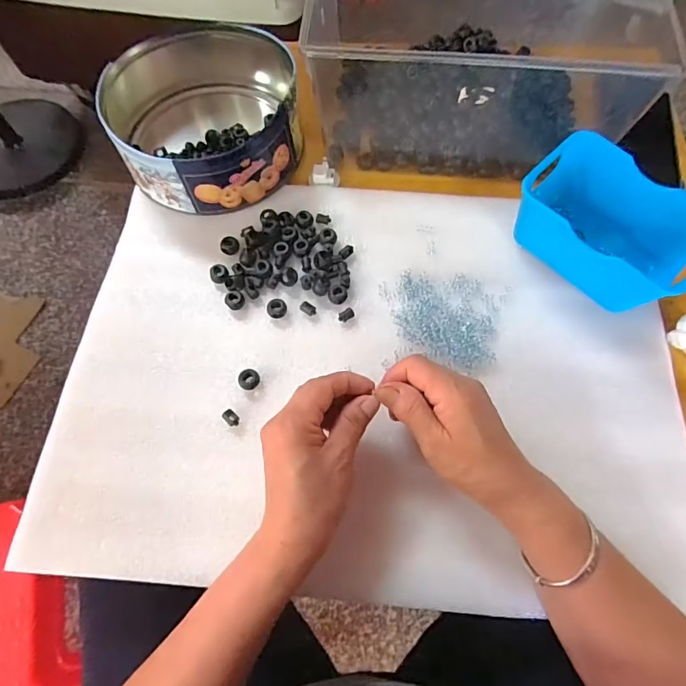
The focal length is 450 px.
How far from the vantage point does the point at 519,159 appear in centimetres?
48.1

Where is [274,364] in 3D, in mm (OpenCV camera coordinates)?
(-60, 19, 398)

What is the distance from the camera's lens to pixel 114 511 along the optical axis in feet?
1.132

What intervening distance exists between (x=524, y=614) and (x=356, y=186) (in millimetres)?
414

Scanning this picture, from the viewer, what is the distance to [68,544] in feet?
1.077

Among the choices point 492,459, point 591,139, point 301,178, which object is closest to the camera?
point 492,459

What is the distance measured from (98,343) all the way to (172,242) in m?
0.121

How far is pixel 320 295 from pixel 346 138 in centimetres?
20.2

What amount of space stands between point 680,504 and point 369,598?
250 mm

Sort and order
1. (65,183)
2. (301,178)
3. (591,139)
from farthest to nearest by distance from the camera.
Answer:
(65,183) → (301,178) → (591,139)

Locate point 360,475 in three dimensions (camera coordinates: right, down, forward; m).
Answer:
(0.014, 0.106, 0.360)

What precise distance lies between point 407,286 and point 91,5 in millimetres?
987

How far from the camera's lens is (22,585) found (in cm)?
54.8

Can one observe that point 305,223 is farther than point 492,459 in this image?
Yes

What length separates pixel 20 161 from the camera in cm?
114.1

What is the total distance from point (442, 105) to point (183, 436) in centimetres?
41.2

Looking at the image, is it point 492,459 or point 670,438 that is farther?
point 670,438

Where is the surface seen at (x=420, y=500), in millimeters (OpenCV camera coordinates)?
(61, 125, 358)

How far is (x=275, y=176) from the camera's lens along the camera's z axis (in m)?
0.456

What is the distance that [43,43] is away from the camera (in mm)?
986

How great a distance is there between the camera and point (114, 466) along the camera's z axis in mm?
358

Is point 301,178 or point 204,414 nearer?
point 204,414

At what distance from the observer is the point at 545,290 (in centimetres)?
41.7
